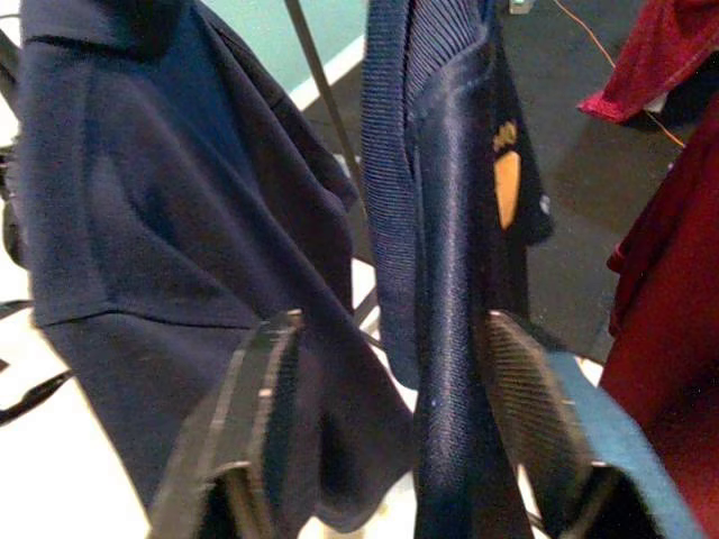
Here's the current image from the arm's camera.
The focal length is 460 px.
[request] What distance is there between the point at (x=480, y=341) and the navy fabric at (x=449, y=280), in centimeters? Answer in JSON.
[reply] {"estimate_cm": 1.7}
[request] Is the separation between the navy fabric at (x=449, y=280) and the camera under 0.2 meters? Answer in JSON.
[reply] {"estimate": true}
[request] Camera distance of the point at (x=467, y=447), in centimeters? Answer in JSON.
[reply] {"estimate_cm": 9.8}
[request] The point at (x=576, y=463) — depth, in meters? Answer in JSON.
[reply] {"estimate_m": 0.066}
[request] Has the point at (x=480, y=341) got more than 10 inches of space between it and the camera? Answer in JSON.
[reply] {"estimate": false}
